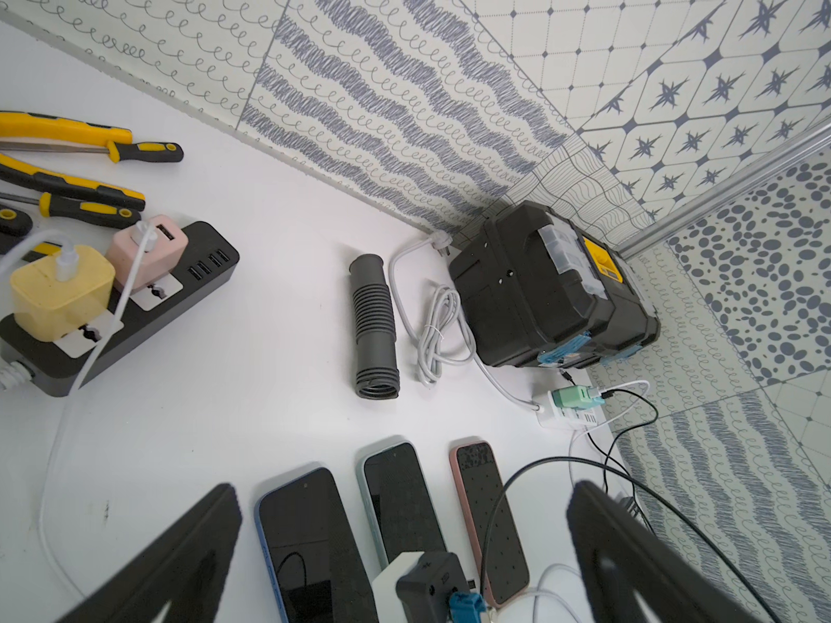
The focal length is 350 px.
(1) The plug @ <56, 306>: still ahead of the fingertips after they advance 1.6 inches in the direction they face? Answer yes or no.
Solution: yes
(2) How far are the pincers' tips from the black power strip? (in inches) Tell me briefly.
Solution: 10.9 inches, roughly.
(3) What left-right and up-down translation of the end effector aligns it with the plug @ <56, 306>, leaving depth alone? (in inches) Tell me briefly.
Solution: 7.3 inches to the left and 0.1 inches up, roughly.
